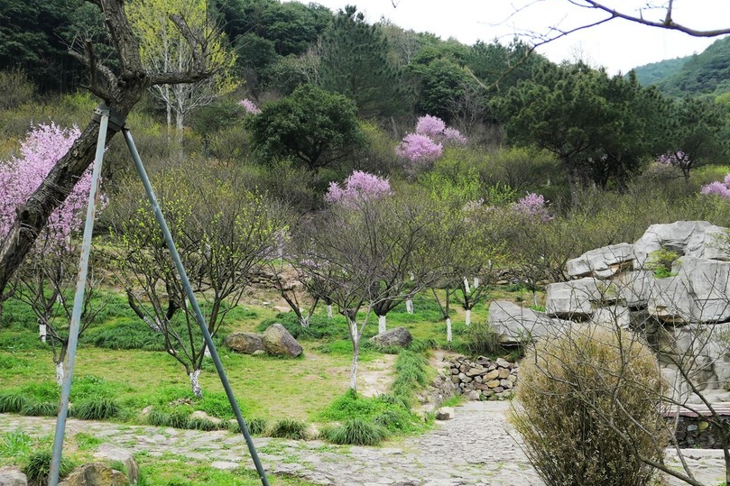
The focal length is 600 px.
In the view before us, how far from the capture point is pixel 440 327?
21.8 meters

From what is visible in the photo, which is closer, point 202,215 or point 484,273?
point 202,215

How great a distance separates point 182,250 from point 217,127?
23.0 metres

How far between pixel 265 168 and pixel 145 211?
16.5 metres

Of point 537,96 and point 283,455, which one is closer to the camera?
point 283,455

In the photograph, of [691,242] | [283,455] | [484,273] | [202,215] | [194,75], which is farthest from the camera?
[484,273]

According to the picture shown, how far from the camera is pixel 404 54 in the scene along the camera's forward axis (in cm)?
5858

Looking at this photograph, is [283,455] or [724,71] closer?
[283,455]

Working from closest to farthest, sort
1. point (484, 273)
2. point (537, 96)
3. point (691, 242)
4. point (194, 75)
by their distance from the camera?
1. point (194, 75)
2. point (691, 242)
3. point (484, 273)
4. point (537, 96)

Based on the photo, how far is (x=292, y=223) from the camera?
2215cm

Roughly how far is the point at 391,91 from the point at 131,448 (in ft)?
118

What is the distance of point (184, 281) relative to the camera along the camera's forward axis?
5.16 metres

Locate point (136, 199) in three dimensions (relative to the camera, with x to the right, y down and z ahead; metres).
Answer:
(-6.19, -1.18, 16.11)

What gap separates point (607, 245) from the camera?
22.1 metres

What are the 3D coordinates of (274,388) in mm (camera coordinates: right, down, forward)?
(-1995, 3200, 13295)

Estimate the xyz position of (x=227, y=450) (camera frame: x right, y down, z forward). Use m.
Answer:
(-1.93, 2.91, 8.50)

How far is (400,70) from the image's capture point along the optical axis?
4689 centimetres

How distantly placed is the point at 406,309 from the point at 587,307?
8.18 meters

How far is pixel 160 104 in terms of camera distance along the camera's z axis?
36.7 m

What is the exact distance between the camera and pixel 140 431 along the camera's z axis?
9606 mm

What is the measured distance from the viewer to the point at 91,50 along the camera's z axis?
4550 millimetres

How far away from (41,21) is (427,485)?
3990cm

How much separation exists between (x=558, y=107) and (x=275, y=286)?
699 inches
